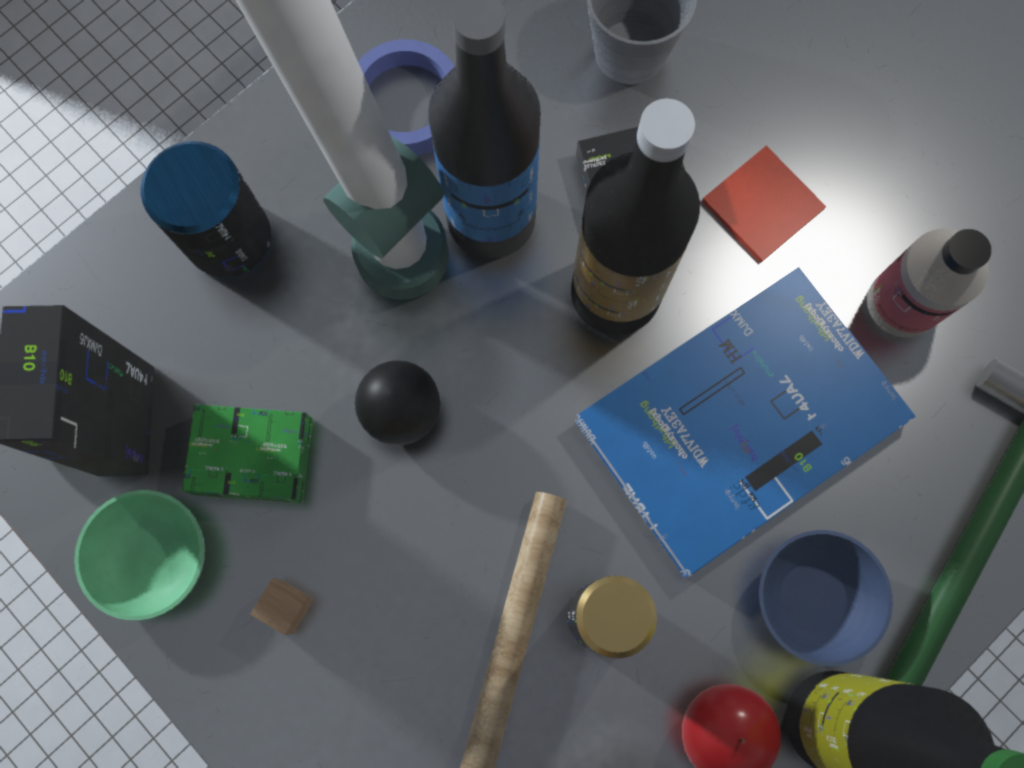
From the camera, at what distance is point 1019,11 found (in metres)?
0.915

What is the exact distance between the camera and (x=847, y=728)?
642 mm

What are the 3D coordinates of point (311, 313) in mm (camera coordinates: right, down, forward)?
(-167, -59, 857)

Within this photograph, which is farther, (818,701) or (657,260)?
(818,701)

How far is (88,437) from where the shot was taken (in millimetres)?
712

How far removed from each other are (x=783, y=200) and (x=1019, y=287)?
0.209 meters

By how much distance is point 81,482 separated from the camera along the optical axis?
827mm

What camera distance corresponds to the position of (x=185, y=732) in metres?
0.784

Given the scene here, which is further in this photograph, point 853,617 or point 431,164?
point 431,164

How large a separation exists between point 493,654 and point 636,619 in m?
0.152

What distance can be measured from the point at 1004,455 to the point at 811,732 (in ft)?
0.918

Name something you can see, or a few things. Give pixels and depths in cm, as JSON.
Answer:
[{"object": "cup", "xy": [636, 26], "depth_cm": 90.9}, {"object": "can", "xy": [612, 617], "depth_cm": 67.1}]

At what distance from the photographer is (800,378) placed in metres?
0.816

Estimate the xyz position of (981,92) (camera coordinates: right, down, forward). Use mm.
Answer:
(410, -255, 898)

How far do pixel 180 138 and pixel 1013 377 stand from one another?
1.354 m

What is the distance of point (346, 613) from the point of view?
803 mm

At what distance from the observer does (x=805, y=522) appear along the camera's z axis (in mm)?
817

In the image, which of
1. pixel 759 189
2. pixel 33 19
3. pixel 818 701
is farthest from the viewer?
pixel 33 19
